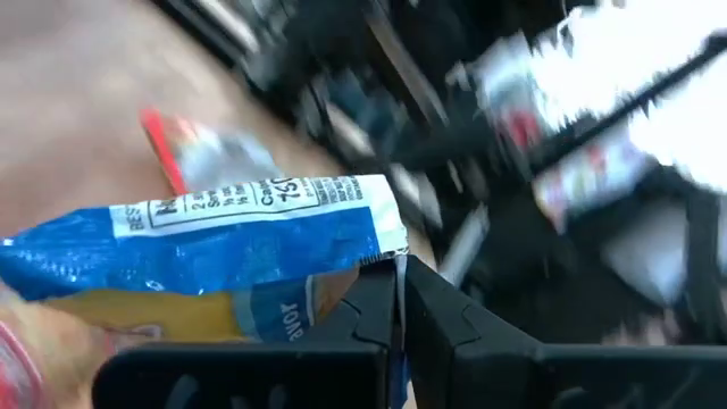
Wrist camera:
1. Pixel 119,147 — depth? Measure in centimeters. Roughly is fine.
28 cm
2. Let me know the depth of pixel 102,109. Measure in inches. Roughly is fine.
11 in
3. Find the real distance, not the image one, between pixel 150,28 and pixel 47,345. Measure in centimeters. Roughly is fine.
37 cm
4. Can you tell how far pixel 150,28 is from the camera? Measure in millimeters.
403 mm
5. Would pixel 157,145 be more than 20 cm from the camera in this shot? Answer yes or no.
yes
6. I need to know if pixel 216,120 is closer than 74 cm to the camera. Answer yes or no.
yes
